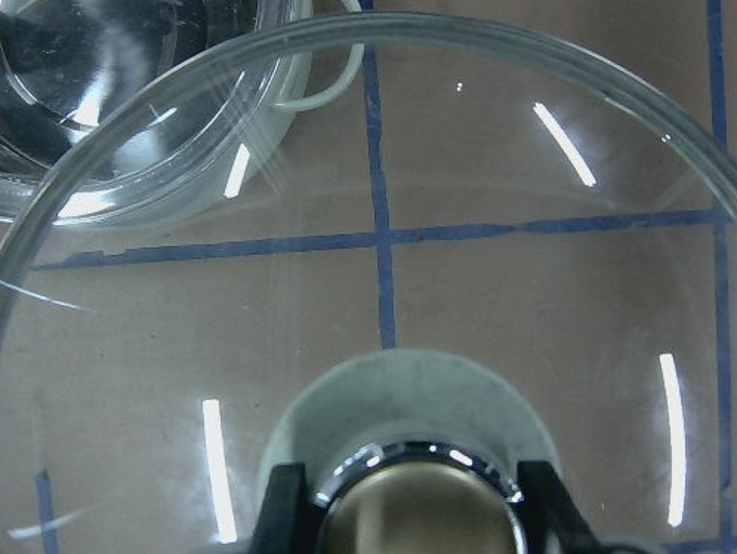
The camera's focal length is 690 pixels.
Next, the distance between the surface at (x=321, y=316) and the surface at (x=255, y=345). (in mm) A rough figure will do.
50mm.

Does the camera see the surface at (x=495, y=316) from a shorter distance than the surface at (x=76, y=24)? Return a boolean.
False

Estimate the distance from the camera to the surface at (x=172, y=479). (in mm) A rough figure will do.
479mm.

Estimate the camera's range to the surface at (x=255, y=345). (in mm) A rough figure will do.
473mm.

